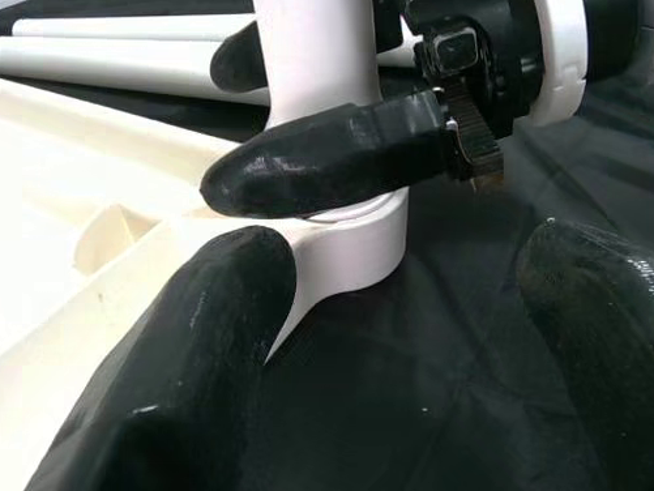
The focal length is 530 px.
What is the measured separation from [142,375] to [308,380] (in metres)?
0.11

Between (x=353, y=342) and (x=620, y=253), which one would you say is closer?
(x=620, y=253)

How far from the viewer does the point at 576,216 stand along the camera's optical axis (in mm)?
211

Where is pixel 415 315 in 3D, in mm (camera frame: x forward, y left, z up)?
(177, -30, -23)

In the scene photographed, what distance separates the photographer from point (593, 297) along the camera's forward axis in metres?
0.07

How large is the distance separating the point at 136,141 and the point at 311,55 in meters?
0.12

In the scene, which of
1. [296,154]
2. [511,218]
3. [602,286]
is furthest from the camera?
[511,218]

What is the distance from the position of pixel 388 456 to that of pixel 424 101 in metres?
0.10

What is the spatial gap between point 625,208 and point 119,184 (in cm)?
21.8

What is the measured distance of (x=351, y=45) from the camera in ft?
0.52

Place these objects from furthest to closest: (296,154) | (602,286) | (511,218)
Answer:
(511,218), (296,154), (602,286)

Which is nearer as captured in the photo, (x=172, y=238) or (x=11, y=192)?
(x=172, y=238)

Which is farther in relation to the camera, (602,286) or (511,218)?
(511,218)

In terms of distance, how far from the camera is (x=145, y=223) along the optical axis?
0.19 metres

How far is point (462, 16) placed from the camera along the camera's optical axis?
0.459 ft

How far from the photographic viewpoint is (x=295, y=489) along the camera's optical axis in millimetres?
142

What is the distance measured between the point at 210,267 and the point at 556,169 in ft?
0.67

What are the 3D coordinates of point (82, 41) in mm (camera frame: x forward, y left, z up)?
(330, 151, 127)

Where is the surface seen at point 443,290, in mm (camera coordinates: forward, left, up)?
(184, -41, -16)

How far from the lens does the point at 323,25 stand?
15.3cm

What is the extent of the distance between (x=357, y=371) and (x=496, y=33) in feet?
0.35

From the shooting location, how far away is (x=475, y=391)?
15.5 centimetres

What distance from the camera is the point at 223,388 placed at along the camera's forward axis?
0.07 meters
